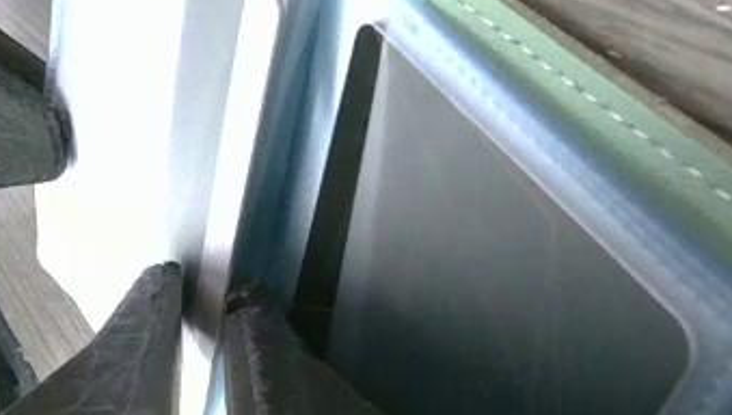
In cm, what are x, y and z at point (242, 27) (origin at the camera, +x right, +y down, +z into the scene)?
(-1.6, -2.4, 12.0)

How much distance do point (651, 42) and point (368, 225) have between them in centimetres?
4.3

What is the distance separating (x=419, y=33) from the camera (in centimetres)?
10.3

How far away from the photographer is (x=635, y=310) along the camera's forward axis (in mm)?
87

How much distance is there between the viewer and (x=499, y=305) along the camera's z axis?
0.10 meters

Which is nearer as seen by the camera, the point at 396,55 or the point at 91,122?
the point at 396,55

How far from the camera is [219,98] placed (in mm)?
128

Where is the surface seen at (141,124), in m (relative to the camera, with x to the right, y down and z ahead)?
(-0.036, -0.013, 0.147)

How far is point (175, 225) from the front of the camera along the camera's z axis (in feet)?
0.47

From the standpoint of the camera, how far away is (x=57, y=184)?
0.583 feet

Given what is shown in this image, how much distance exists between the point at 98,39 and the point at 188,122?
31 mm

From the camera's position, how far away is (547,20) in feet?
0.31

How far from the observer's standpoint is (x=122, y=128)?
0.15 metres

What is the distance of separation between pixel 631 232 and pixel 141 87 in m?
0.09

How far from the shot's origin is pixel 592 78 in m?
0.09

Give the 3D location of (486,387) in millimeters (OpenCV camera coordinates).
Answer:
(13, 20, 105)

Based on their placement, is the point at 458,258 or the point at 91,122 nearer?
the point at 458,258

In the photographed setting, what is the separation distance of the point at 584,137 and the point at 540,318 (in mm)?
19

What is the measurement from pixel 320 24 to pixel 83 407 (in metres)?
0.06
